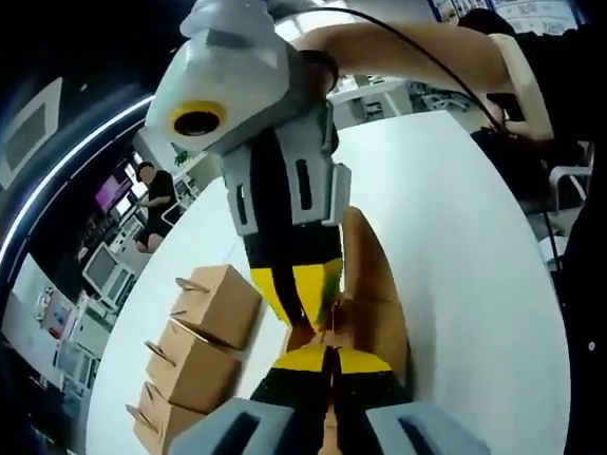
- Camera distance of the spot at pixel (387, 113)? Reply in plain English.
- It's about 89.9 inches away.
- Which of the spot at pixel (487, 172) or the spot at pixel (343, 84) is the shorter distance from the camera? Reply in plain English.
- Closer: the spot at pixel (487, 172)
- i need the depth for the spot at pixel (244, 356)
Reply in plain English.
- The depth is 10.6 inches.
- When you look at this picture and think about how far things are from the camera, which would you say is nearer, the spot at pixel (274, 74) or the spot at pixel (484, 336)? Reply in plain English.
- Closer: the spot at pixel (274, 74)
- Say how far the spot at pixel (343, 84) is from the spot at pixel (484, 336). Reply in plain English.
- approx 112.4 inches
